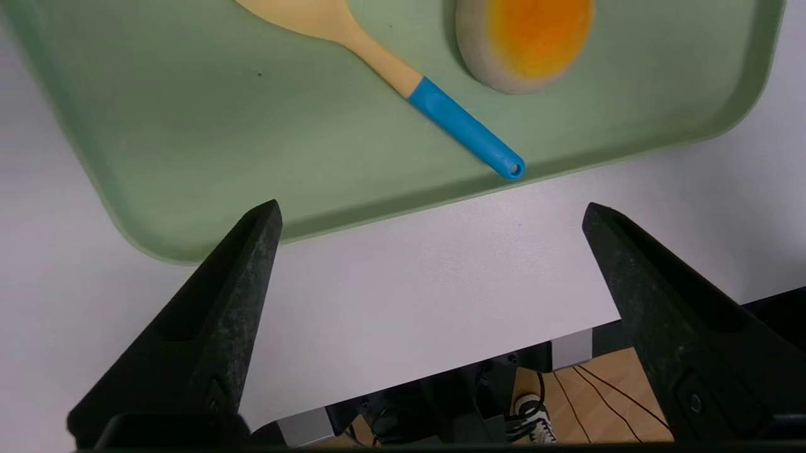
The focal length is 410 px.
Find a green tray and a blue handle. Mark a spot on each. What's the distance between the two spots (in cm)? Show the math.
Green tray: at (225, 115), depth ≈ 20.4 cm
Blue handle: at (429, 98), depth ≈ 20.5 cm
Offset across the image ≈ 10.4 cm
Depth offset = 20.5 − 20.4 = 0.1 cm
Total distance = √(offset across the image² + depth offset²) = √(10.4² + 0.1²) = 10.4 cm
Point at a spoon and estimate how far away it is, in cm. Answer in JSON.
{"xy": [320, 19], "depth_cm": 19.0}
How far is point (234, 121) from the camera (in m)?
0.206
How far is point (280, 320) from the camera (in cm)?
26.0
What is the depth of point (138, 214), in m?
0.215
